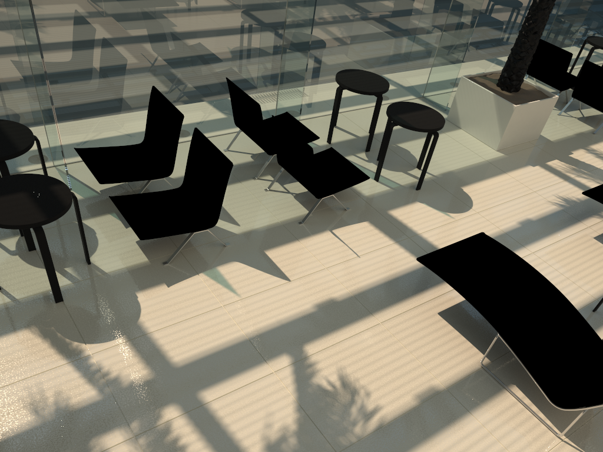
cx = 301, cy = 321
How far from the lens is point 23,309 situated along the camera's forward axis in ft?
13.5

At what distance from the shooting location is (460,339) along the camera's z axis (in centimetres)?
457

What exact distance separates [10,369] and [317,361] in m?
2.28

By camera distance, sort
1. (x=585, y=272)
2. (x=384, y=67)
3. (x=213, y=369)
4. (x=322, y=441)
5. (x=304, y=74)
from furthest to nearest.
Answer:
1. (x=384, y=67)
2. (x=304, y=74)
3. (x=585, y=272)
4. (x=213, y=369)
5. (x=322, y=441)

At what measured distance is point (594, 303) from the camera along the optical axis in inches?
204

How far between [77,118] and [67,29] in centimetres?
84

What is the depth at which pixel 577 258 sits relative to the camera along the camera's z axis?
570cm

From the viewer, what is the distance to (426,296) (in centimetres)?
491

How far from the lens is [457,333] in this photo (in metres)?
4.61

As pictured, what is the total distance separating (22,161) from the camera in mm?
5305

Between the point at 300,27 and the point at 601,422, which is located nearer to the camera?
the point at 601,422

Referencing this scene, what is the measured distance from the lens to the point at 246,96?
544 centimetres

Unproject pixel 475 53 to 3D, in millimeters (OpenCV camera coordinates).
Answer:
(2806, -4318, 8279)

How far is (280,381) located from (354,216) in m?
2.45

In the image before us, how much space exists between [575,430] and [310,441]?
2132 millimetres

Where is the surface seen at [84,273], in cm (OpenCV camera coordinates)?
(-190, -42, 449)

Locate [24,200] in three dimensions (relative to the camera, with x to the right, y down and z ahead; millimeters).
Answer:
(-2075, -903, 3845)

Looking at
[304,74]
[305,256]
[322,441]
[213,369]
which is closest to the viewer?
[322,441]

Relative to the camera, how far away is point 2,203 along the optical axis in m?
3.79

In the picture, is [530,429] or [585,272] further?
[585,272]

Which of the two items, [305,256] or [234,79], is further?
[234,79]

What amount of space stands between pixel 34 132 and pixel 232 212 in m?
2.12

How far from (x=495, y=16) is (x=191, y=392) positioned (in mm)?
7735
